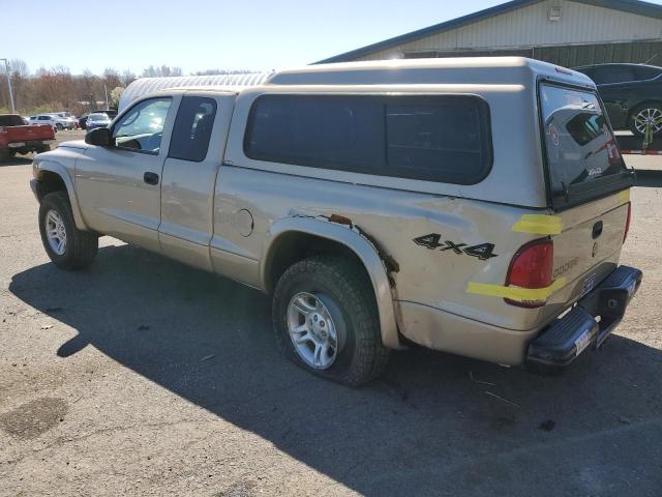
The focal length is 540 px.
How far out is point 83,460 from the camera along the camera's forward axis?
2.78m

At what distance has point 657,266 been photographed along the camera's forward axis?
18.7ft

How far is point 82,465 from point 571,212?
2.81 metres

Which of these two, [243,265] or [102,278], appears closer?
[243,265]

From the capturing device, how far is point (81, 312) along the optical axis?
15.4 feet

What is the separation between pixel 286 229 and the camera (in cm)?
344

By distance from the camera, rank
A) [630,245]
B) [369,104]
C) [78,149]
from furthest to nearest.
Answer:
[630,245], [78,149], [369,104]

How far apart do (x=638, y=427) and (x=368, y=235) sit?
188cm

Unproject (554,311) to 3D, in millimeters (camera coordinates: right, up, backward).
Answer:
(1196, -334, -2871)

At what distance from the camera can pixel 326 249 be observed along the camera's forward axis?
3609 millimetres

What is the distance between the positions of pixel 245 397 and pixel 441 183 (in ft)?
5.85

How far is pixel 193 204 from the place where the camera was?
4.11m

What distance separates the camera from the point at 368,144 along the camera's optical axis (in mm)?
3193

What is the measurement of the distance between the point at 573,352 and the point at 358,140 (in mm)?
1670

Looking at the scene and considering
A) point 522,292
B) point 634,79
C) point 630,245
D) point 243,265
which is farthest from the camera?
point 634,79

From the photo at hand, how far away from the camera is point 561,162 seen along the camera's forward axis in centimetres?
283

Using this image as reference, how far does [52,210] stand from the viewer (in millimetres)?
5727

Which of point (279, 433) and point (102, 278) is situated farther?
point (102, 278)

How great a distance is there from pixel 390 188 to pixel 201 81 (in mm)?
12145

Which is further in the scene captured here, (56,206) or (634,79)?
(634,79)

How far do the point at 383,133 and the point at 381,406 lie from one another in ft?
5.35

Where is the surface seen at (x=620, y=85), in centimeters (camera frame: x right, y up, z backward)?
(603, 340, -1120)

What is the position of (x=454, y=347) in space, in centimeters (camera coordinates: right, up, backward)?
(67, -53, -291)
